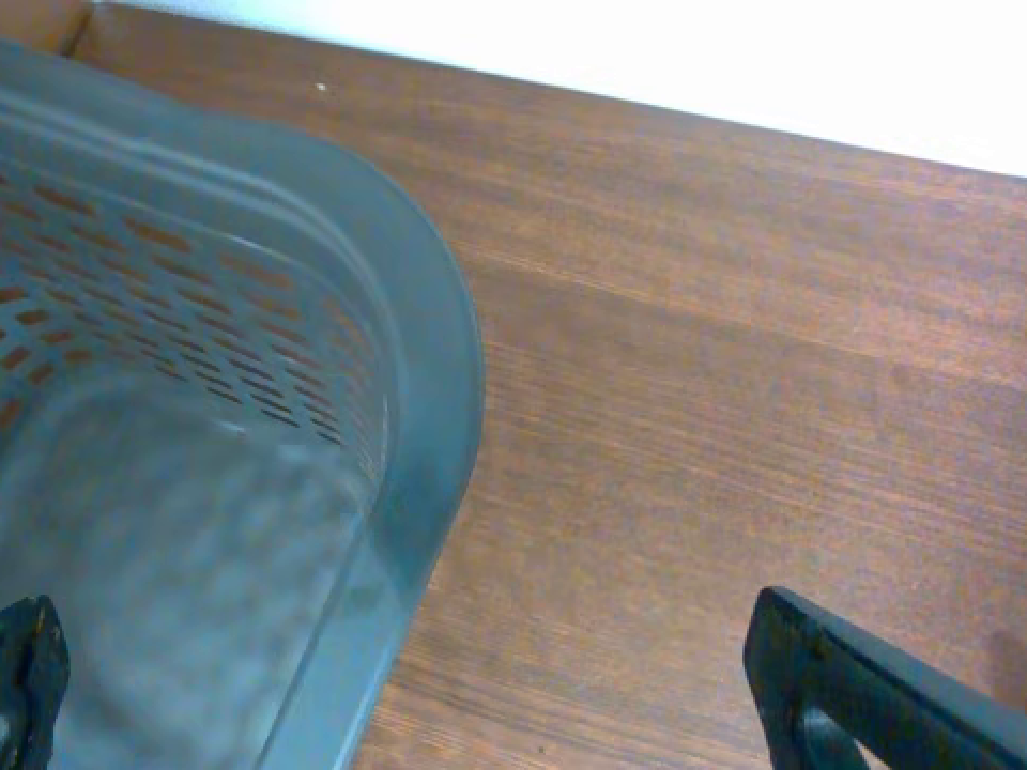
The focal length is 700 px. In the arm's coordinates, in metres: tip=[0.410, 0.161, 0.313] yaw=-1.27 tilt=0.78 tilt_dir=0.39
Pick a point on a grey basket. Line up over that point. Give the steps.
Grey basket: at (48, 321)
Spot straight below the gripper: (456, 620)
Offset right in the picture ≈ -0.219 m
Offset up in the picture ≈ 0.152 m
Picture right, in the arm's axes = (cos(yaw), sin(yaw)) = (cos(-1.27), sin(-1.27)) = (0.296, -0.955)
Picture up, in the arm's axes = (-sin(yaw), cos(yaw)) = (0.955, 0.296)
Move = offset right × picture right + offset up × picture up = -0.219 × (0.296, -0.955) + 0.152 × (0.955, 0.296) = (0.080, 0.254) m
New position = tip + move = (0.410, 0.161) + (0.080, 0.254) = (0.490, 0.415) m
Distance to move = √(0.080² + 0.254²) = 0.266 m
Already lined up (within 0.02 m)? 0.266 ≥ 0.02, so no
